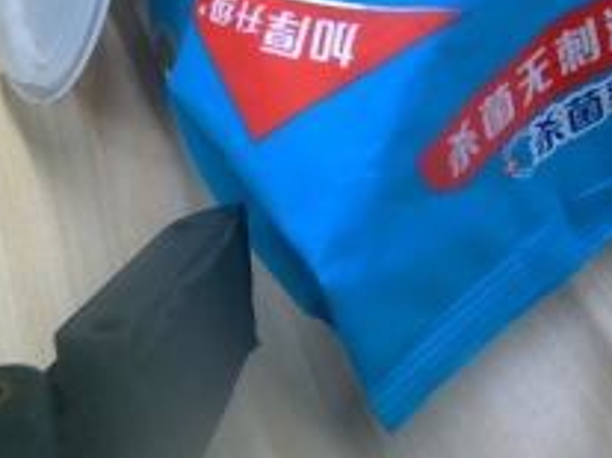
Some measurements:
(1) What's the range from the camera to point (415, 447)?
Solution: approximately 11.8 cm
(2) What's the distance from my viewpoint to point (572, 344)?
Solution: approximately 12.1 cm
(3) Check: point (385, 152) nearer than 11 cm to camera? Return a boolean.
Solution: true
